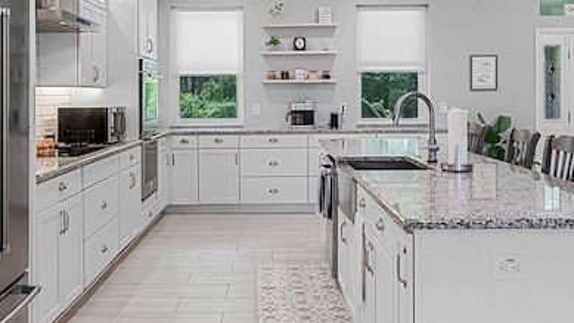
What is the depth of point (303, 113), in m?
7.793
